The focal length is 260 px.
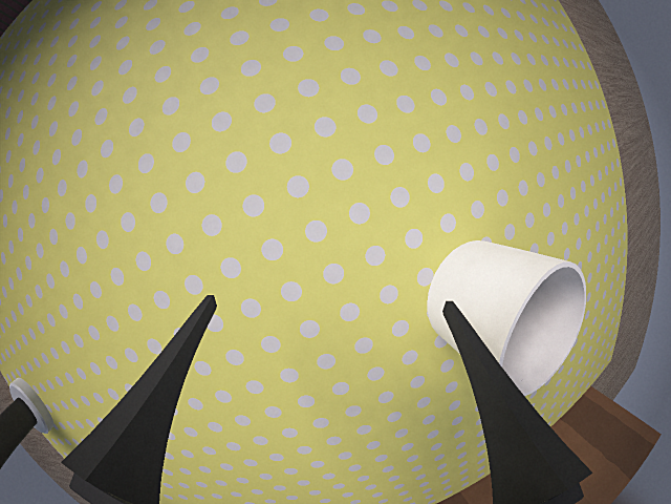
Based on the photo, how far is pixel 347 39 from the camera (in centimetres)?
14.9

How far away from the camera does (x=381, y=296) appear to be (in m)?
0.186

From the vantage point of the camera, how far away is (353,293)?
182mm

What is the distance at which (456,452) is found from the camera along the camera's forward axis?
245mm

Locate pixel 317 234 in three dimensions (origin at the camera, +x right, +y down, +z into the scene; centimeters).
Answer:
(-1.2, -1.1, 17.1)

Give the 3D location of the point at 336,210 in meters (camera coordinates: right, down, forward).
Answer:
(0.000, -0.027, 0.171)

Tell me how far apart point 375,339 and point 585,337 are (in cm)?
36.8

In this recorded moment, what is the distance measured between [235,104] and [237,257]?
104mm

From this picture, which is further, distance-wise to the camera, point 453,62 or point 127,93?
point 453,62

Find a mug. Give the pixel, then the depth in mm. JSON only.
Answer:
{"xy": [499, 302], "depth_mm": 120}

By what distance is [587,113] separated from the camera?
19.5cm

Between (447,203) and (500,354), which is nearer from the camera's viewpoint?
(500,354)

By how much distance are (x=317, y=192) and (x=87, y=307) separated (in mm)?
219

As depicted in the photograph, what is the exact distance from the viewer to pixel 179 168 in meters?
0.149

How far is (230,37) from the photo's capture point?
0.136 meters

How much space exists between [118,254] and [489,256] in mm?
263

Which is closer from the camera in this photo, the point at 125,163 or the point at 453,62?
the point at 125,163

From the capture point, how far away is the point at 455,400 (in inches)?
8.71
